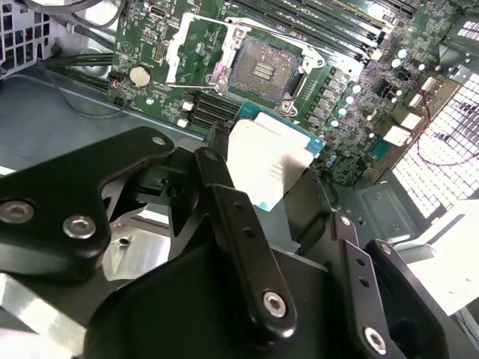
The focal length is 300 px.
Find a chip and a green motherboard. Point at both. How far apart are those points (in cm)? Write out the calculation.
Chip: at (265, 69), depth ≈ 29.1 cm
Green motherboard: at (331, 65), depth ≈ 28.8 cm
Offset in the image plane ≈ 6.5 cm
Depth offset = 29.1 - 28.8 = 0.3 cm
Total distance = sqrt(offset in the image plane^2 + depth offset^2) = sqrt(6.5^2 + 0.3^2) = 6.5 cm
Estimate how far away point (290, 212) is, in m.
0.151
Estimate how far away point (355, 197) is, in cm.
31.5
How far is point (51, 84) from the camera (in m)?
0.300
